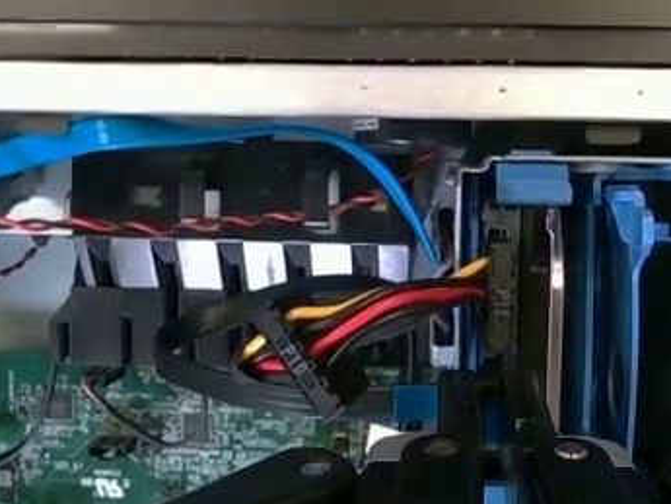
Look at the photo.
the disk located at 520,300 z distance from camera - 0.177 m
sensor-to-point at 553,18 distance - 0.147 m
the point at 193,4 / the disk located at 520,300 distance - 0.097 m
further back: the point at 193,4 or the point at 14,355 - the point at 14,355
